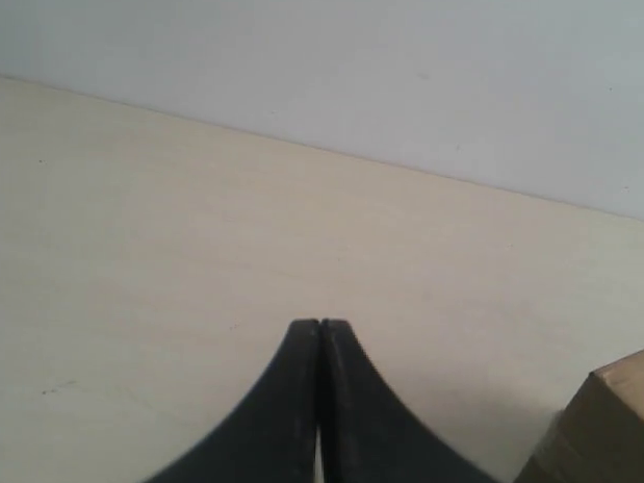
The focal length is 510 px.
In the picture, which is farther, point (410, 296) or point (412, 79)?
point (412, 79)

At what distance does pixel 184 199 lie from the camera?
1.676ft

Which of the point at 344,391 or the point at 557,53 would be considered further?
the point at 557,53

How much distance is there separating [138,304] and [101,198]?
0.489 ft

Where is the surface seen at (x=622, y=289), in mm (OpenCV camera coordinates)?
(328, 52, 568)

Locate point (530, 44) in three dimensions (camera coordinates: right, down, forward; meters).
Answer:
(0.249, -0.236, 0.609)

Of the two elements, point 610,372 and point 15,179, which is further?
point 15,179

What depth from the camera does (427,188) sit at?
66.7 centimetres

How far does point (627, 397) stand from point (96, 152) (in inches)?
20.24

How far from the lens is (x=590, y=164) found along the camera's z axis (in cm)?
70.0

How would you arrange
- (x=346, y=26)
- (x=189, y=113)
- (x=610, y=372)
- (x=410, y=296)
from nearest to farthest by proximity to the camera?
(x=610, y=372) < (x=410, y=296) < (x=346, y=26) < (x=189, y=113)

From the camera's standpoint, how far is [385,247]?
526 mm

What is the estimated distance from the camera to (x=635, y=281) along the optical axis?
59.1 centimetres

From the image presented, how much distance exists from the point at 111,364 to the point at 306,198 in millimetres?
294

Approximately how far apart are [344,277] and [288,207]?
11.8cm

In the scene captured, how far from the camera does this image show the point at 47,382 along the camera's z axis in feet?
1.025

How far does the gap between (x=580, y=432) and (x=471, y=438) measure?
0.090 metres

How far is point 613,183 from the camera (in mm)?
716

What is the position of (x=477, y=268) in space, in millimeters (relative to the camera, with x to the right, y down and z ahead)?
(160, 27, 534)

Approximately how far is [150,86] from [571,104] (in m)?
0.539

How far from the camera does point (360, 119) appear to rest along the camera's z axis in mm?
671

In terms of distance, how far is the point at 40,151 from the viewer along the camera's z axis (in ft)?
1.709

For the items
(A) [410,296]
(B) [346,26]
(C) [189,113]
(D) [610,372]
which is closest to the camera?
(D) [610,372]
